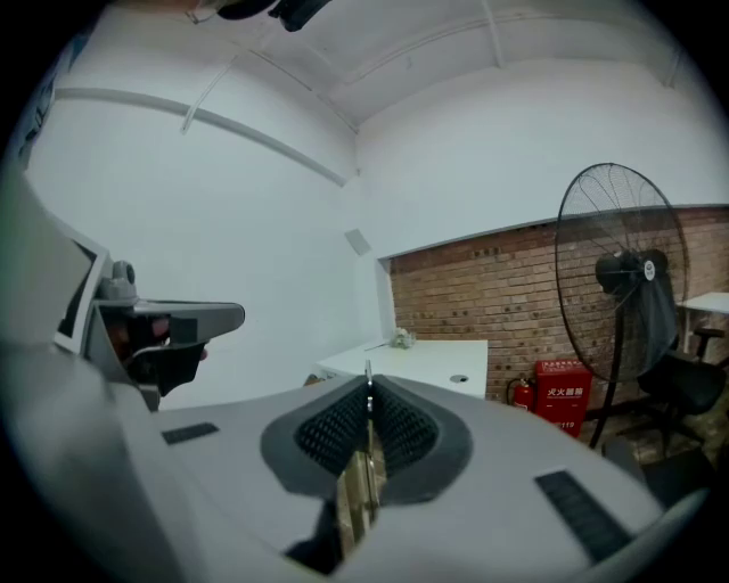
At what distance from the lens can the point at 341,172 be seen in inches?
52.36

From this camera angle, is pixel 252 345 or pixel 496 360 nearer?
pixel 252 345

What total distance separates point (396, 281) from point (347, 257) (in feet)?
1.548

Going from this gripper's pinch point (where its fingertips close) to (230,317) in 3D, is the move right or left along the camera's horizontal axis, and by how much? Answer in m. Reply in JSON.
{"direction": "left", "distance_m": 0.132}

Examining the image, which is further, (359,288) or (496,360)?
(359,288)

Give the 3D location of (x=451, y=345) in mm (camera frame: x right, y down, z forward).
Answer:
(479, 321, 913)

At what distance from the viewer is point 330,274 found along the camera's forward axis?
3.911ft

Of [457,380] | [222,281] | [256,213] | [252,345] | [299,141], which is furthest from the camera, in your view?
[299,141]

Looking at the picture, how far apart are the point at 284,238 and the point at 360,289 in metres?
0.719

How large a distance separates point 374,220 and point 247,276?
1088 mm

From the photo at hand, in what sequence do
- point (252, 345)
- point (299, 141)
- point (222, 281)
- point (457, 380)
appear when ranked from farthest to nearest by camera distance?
point (299, 141)
point (252, 345)
point (222, 281)
point (457, 380)

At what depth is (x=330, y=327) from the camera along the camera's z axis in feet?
3.677

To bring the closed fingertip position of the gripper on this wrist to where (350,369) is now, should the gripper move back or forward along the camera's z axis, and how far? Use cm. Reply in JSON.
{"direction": "forward", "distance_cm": 64.0}

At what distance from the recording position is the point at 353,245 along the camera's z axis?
1414mm

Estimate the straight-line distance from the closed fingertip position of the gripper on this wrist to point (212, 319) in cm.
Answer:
13.7

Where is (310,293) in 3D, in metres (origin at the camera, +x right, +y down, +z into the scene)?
(-0.362, 0.019, 1.031)

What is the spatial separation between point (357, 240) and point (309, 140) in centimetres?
91.6

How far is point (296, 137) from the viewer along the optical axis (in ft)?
3.162

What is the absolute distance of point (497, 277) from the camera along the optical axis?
1.015m

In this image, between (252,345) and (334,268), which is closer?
(252,345)

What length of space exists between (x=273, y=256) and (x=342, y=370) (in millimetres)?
694

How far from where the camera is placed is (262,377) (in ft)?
2.341

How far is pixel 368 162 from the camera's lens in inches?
58.21

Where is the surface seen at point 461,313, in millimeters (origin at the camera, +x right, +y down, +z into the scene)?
(678, 172, 1157)

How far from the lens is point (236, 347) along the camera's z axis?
0.646 meters

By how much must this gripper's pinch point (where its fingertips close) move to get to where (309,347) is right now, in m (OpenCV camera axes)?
(-0.348, 0.291, 0.857)

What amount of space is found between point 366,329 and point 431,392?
1.340 metres
